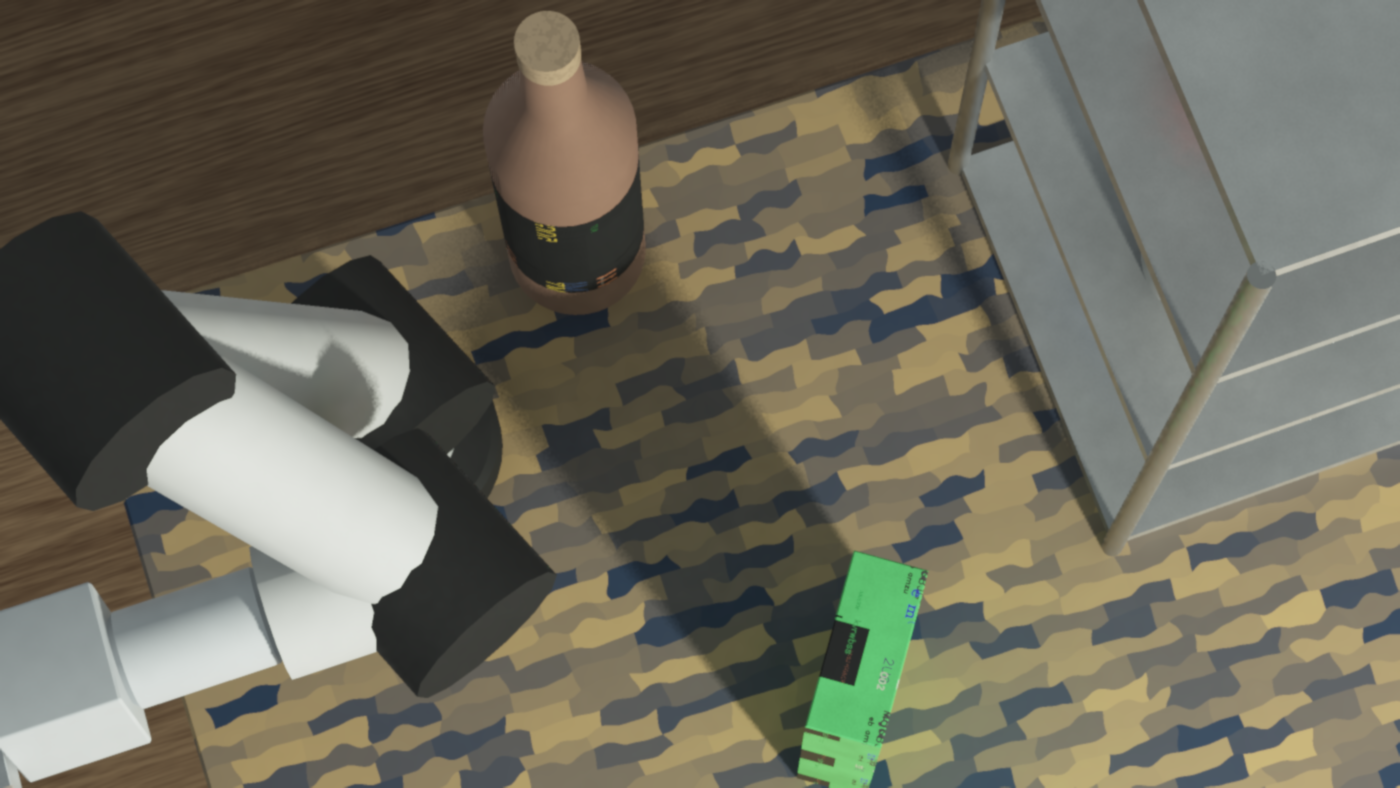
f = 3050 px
Does the bottle at (565, 172) lie farther from the camera than point (1398, 205)? (yes/no)
Yes
How far away from the viewer does point (1092, 351) sit? In centimetres, please. Round it. Digits only.
166
Compared to the box at (860, 672), how much farther from the lens is point (577, 321)? In centimetres, please. Round it. Digits only.
22
Looking at this photo, what's the depth of point (614, 216)? In centimetres, please. Round it. Digits only.
155
distance the box at (860, 672) and the bottle at (565, 172)
In centimetres, please. Round it. Digits only.
28
